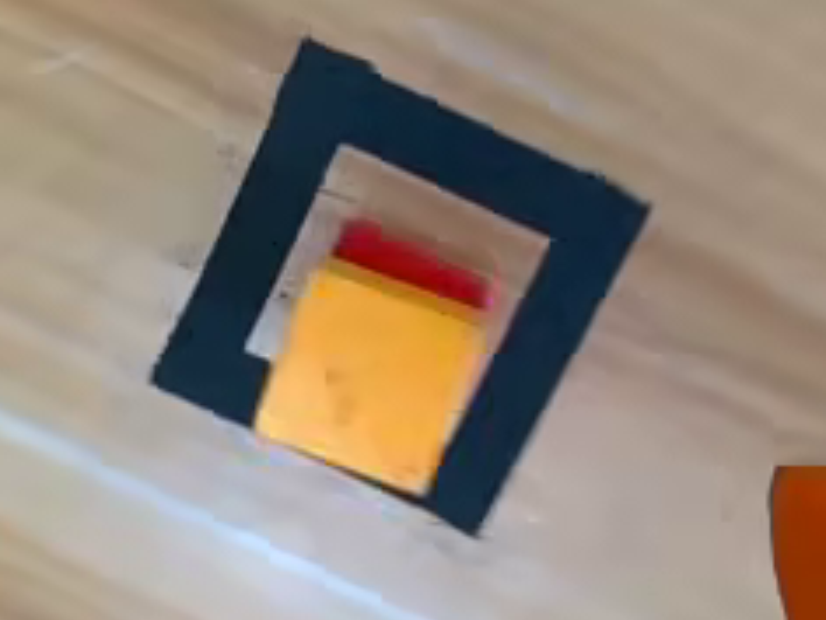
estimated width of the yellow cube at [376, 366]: 0.041 m
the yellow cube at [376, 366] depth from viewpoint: 0.300 m
